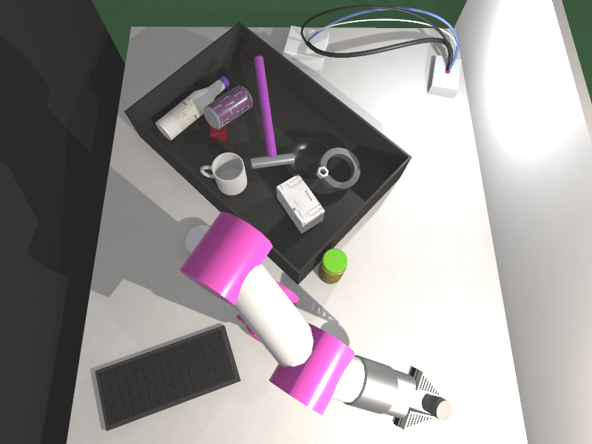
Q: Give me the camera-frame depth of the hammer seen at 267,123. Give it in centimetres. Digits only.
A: 109.4
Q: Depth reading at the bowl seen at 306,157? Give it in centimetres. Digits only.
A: 115.2
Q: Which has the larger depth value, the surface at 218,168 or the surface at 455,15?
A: surface at 455,15
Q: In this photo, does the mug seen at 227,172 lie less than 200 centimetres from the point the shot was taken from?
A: yes
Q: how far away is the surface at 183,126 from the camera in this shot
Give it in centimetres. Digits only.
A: 114.4
